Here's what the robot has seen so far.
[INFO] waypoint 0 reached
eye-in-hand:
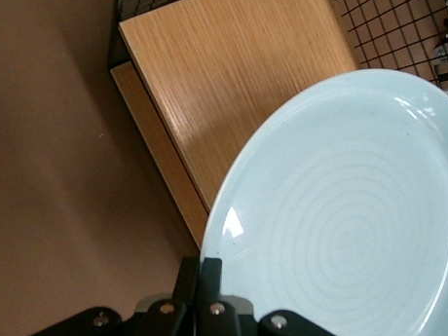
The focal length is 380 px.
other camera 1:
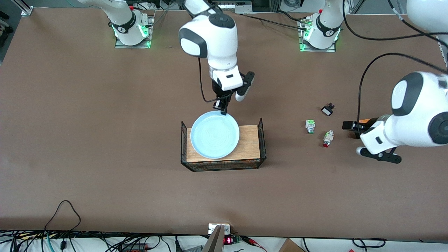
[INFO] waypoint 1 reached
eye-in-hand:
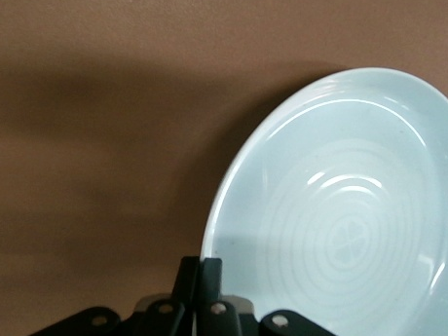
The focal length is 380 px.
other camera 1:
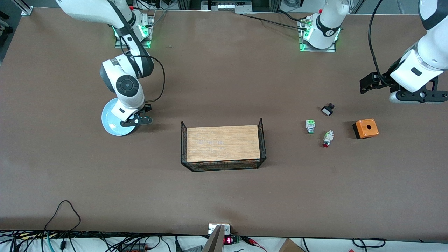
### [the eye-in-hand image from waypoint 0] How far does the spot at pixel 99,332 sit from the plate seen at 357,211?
About 0.135 m

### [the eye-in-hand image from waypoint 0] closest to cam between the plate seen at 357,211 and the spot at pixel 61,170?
The plate seen at 357,211

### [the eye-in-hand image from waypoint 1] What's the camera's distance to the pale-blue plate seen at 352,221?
About 0.200 m

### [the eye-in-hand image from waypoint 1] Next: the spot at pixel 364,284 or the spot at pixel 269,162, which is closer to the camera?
The spot at pixel 269,162

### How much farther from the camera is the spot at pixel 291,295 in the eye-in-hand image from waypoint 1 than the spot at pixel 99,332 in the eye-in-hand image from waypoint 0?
0.091 m

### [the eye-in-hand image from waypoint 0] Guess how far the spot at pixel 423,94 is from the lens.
About 0.178 m

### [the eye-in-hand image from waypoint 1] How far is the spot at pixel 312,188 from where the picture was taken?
About 0.187 m

